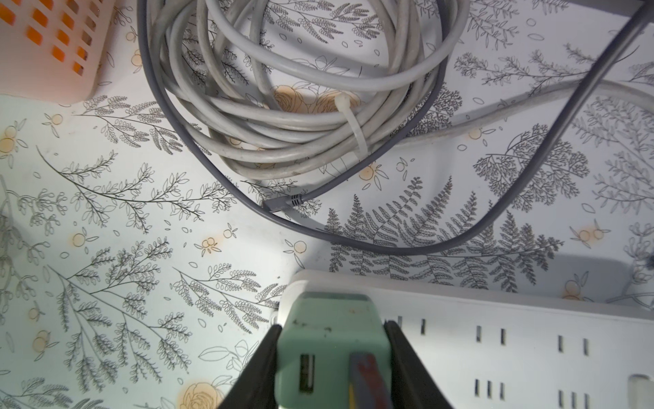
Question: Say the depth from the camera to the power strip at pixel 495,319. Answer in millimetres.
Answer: 114mm

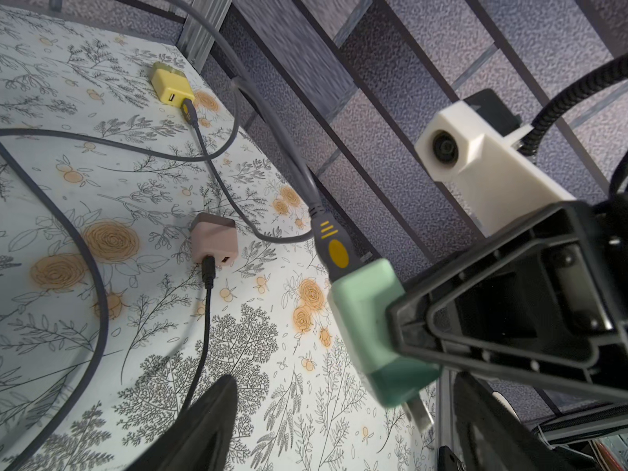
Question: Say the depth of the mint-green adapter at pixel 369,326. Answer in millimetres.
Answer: 92mm

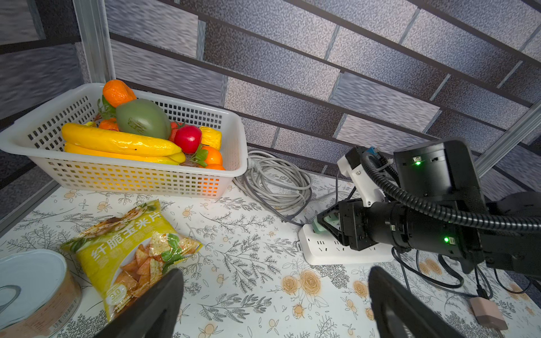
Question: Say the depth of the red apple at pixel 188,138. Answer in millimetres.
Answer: 416mm

